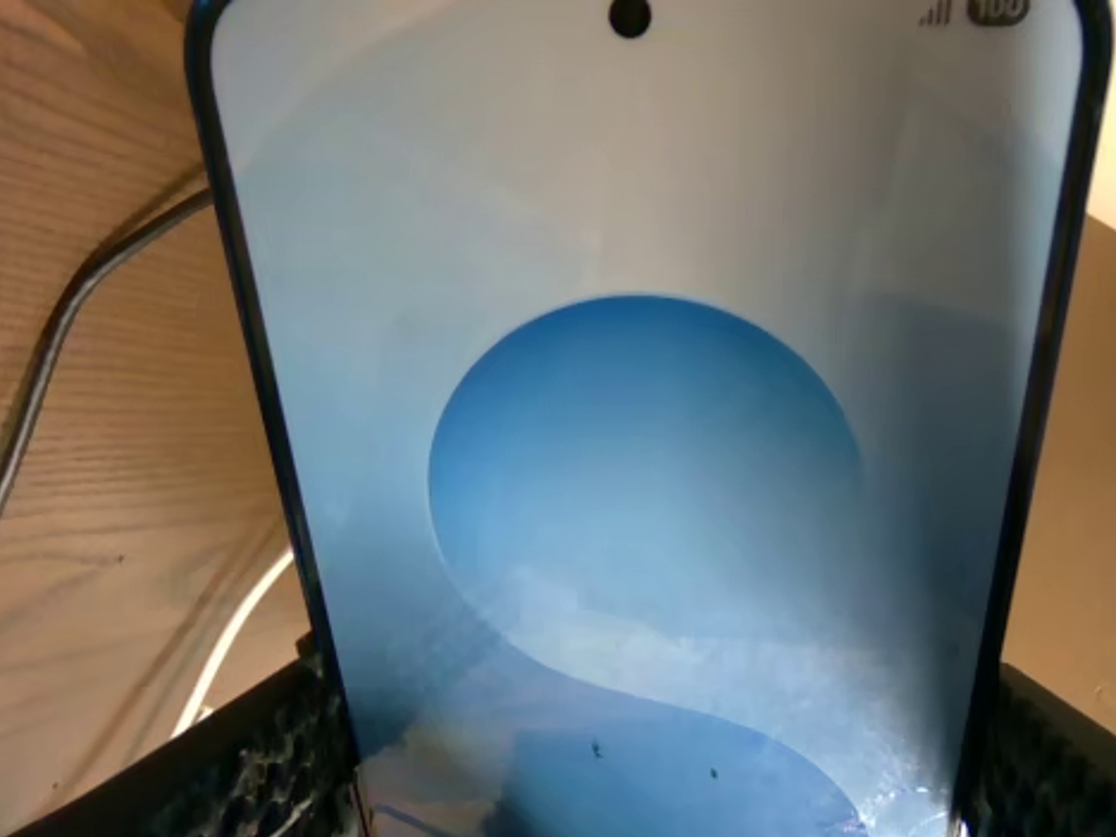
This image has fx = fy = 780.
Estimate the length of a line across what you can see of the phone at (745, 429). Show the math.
Physical size ≈ 7.4 cm
Opposite edges: (268, 429), (1040, 429)
Size in pixels = 1040 − 268 = 772 px
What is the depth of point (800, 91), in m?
0.06
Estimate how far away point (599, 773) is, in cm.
8.9
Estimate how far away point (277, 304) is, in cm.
7.2
